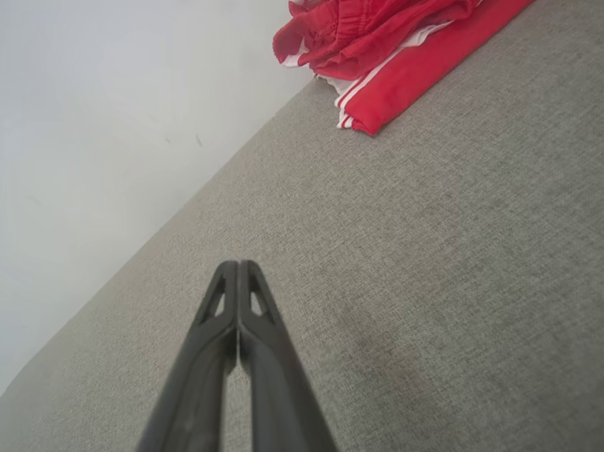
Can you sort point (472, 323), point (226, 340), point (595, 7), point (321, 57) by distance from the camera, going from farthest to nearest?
point (321, 57) → point (595, 7) → point (472, 323) → point (226, 340)

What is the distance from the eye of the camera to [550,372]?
0.115 meters

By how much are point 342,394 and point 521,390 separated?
6.3 cm

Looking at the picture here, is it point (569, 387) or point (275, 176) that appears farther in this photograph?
point (275, 176)

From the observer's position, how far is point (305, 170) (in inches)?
9.98

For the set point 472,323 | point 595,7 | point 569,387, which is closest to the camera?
point 569,387

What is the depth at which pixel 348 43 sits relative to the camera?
0.774 ft

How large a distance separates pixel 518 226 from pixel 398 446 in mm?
93

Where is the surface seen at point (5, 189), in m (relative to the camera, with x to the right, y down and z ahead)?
(-0.461, -0.058, 0.484)

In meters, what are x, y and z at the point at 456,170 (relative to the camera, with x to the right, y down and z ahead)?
(0.071, -0.026, 0.176)

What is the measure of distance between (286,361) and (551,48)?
0.663 ft

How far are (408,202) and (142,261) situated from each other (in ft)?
0.993

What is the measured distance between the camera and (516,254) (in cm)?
14.0

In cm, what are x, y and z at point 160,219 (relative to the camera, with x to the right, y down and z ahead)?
(-24.1, -1.1, 57.6)

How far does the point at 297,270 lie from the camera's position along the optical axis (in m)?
0.200

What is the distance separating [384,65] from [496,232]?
0.433ft

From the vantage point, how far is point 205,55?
46.2 centimetres

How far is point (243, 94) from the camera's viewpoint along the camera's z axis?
502mm

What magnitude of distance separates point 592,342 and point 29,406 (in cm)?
47.5

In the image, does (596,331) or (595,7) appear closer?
(596,331)

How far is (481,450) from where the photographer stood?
114 mm

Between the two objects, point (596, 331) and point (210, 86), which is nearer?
point (596, 331)

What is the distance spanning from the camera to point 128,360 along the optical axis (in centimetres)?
25.5
